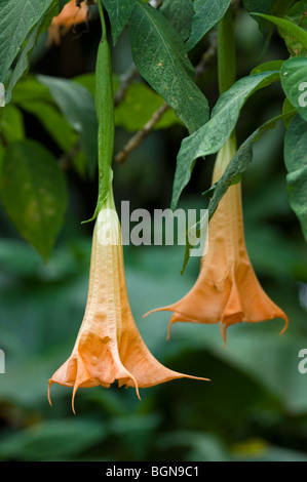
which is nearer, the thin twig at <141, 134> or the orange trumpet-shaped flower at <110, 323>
orange trumpet-shaped flower

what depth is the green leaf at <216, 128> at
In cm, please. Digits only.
76.2

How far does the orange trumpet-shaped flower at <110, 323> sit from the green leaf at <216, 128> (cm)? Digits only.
19.1

